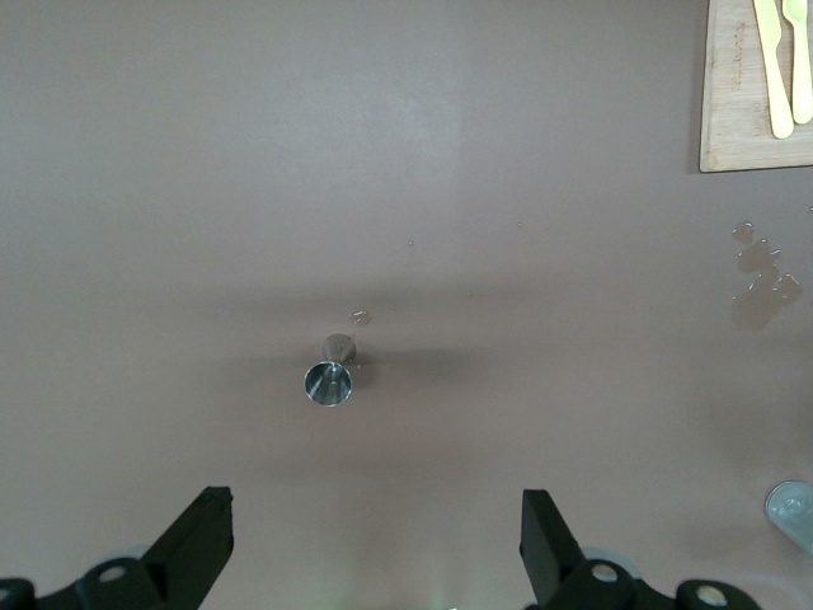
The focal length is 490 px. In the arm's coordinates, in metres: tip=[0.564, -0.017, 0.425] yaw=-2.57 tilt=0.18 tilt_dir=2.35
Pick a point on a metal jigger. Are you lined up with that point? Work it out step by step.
Metal jigger: at (328, 381)
Where the gripper would land: (387, 267)
Error right in the image ≈ -0.068 m
Error up in the image ≈ -0.112 m
Image right, in the arm's axes = (cos(yaw), sin(yaw)) = (cos(-2.57), sin(-2.57)) = (-0.841, -0.541)
Image up, in the arm's axes = (-sin(yaw), cos(yaw)) = (0.541, -0.841)
Move = error right × image right + error up × image up = -0.068 × (-0.841, -0.541) + (-0.112) × (0.541, -0.841) = (-0.003, 0.131) m
New position = tip + move = (0.564, -0.017) + (-0.003, 0.131) = (0.561, 0.114) m
Length of the move = √((-0.003)² + 0.131²) = 0.131 m
Lined up (within 0.02 m)? 0.131 ≥ 0.02, so no
